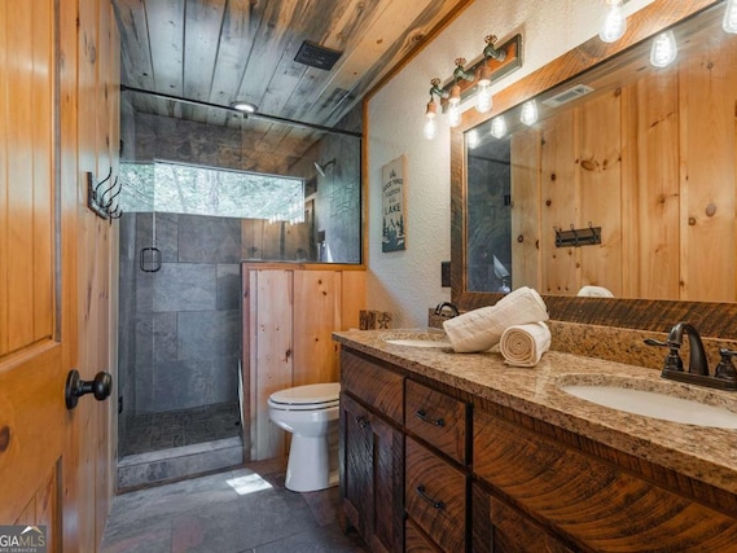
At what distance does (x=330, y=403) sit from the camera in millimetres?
1987

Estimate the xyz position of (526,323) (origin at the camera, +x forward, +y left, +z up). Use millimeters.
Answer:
(1167, -513, -152)

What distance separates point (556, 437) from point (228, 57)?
252 centimetres

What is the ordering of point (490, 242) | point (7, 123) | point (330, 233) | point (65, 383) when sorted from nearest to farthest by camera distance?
point (7, 123), point (65, 383), point (490, 242), point (330, 233)

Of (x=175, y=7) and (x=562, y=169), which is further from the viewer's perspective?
(x=175, y=7)

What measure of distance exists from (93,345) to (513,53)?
197cm

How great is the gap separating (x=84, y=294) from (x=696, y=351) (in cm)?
170

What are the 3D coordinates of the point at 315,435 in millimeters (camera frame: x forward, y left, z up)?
(1993, 286, -869)

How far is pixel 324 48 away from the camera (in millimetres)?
2094

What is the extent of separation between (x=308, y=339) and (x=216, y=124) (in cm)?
207

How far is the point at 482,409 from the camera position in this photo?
0.87 metres

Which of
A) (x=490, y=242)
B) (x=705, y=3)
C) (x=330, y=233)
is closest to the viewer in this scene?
(x=705, y=3)

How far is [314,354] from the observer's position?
2.51m

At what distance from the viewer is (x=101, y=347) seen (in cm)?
153

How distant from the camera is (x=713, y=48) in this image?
3.01 feet

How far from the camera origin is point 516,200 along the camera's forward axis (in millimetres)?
1505

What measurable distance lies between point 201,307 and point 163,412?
0.86 meters

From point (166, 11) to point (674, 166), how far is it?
88.4 inches

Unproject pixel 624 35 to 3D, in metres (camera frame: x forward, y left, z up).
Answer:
(1.08, -0.78, 0.73)

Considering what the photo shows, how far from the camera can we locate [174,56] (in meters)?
2.20

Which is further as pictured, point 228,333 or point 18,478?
point 228,333

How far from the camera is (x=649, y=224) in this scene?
105 cm

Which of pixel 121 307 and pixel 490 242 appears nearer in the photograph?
pixel 490 242
